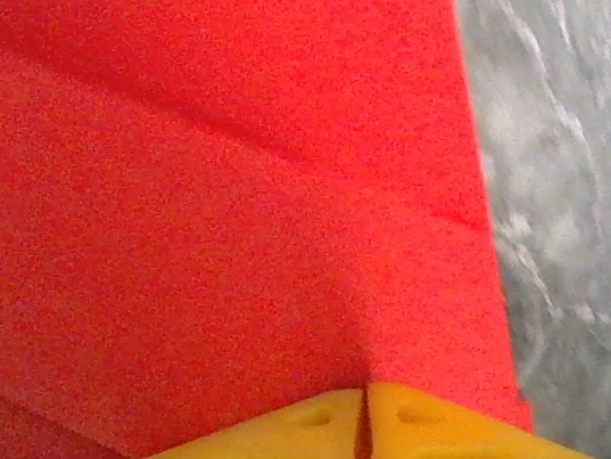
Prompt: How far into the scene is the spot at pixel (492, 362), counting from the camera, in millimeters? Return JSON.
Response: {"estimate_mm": 106}

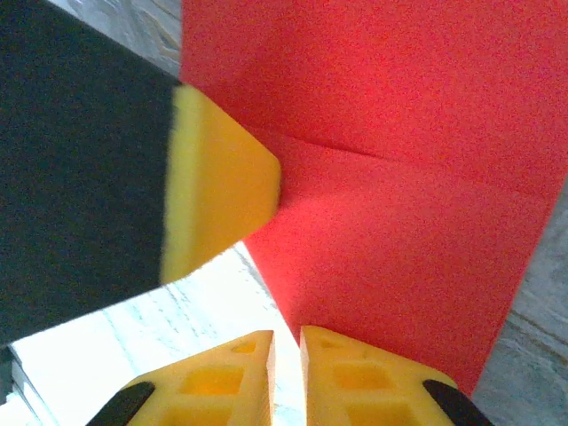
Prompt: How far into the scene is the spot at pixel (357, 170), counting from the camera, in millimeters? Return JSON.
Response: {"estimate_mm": 80}

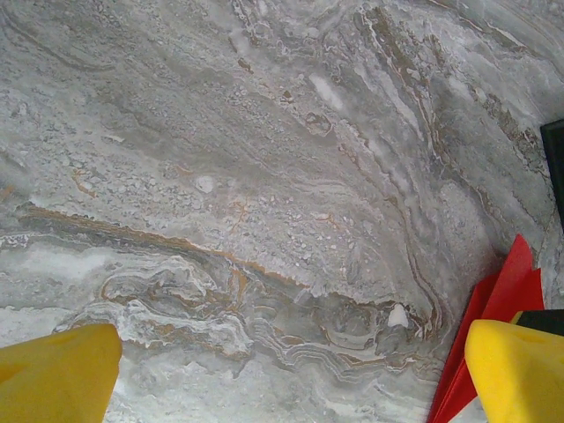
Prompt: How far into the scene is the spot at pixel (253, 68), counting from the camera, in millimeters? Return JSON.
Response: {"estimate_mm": 225}

